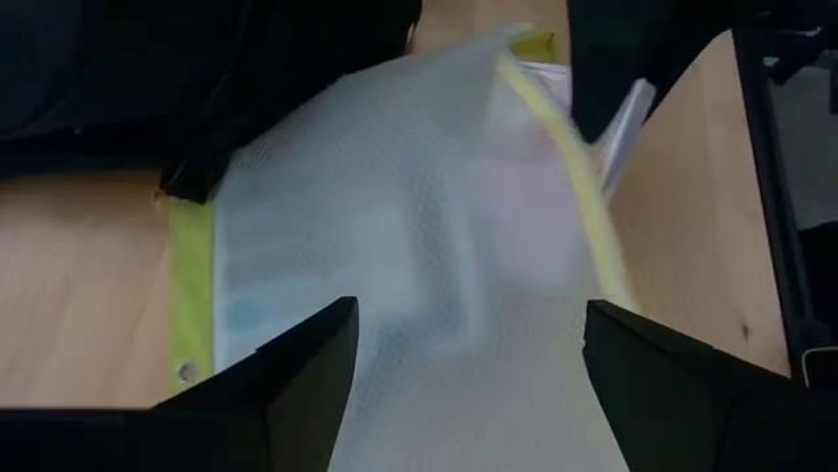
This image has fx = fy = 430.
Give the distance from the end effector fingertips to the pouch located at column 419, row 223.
0.142 m
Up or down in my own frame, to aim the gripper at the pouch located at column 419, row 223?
down
